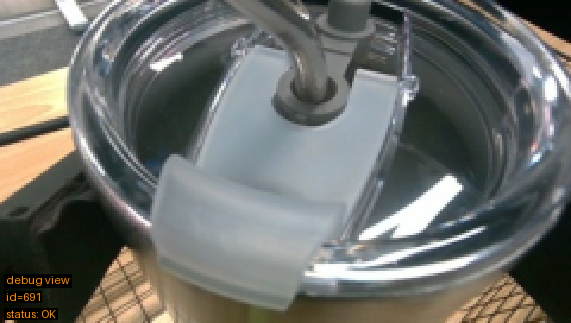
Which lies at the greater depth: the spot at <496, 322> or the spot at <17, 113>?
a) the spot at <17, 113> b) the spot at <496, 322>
a
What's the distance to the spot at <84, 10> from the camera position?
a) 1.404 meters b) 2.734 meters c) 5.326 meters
a
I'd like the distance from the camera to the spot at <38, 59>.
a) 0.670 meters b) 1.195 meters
b
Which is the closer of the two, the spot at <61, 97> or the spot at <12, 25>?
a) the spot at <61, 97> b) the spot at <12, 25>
a
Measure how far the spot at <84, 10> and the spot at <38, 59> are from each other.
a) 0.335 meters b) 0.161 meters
a
